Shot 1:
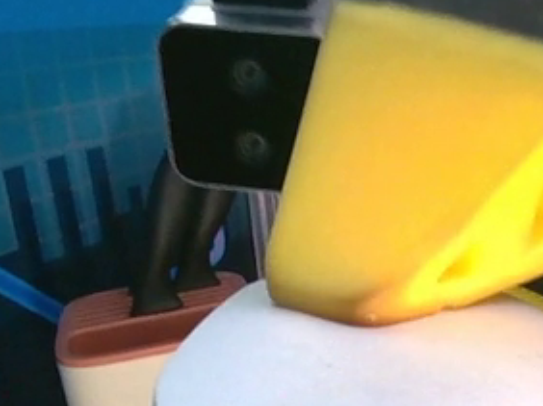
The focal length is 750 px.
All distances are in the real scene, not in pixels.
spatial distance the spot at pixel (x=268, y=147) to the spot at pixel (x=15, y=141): 0.507m.
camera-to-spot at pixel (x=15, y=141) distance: 0.637m.
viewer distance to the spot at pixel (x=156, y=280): 0.526m.
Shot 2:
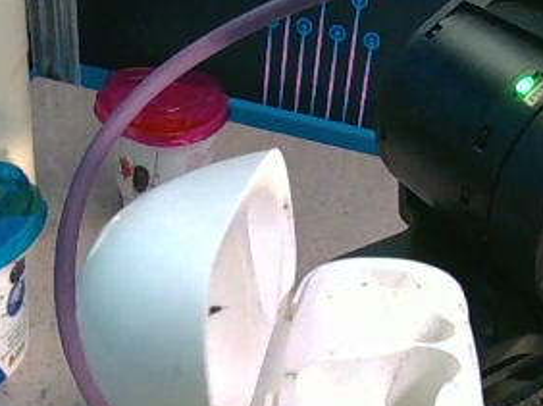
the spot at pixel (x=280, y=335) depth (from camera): 0.076m.
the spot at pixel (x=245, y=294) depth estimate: 0.074m.
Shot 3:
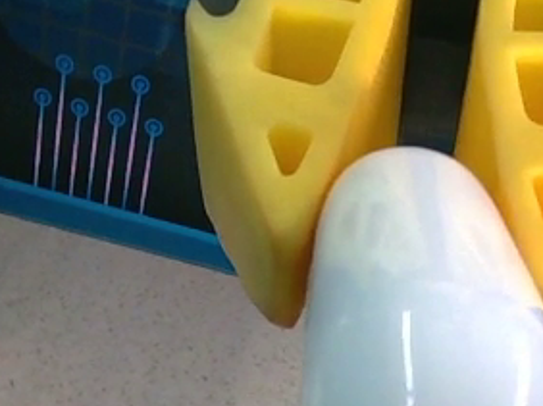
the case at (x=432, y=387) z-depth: 0.056m.
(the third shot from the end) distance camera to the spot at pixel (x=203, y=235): 0.551m.
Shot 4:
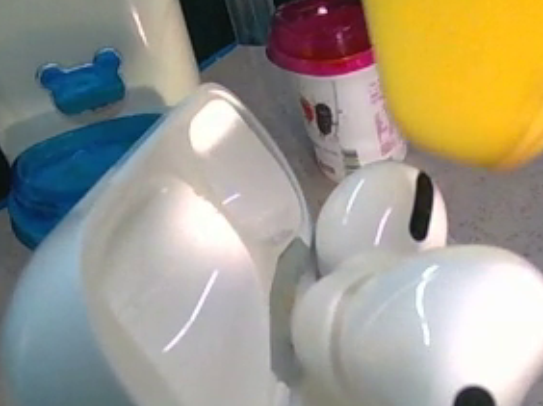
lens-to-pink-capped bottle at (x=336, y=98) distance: 0.459m.
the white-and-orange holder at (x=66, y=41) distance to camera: 0.420m.
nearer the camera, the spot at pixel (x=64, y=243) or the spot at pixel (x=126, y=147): The spot at pixel (x=64, y=243).
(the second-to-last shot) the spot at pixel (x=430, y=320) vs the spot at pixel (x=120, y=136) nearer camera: The spot at pixel (x=430, y=320).
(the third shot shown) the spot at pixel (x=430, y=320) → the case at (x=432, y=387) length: 0.006m.
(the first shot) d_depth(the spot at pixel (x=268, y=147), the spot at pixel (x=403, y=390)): 0.110m.
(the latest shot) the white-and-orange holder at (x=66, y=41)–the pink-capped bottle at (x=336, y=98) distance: 0.156m.
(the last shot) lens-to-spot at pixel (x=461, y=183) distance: 0.478m.
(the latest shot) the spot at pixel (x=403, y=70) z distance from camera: 0.077m.
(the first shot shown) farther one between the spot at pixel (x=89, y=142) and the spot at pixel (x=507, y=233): The spot at pixel (x=89, y=142).
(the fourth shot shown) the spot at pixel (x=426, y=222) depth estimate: 0.077m.
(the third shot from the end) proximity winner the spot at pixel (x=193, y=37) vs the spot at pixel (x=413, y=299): The spot at pixel (x=413, y=299).
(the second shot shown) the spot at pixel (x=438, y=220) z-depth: 0.210m.
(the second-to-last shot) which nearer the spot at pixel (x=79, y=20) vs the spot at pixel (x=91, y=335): The spot at pixel (x=91, y=335).
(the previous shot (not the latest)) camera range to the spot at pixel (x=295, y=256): 0.085m.
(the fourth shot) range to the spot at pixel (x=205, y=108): 0.072m.
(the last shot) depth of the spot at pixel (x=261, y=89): 0.695m.
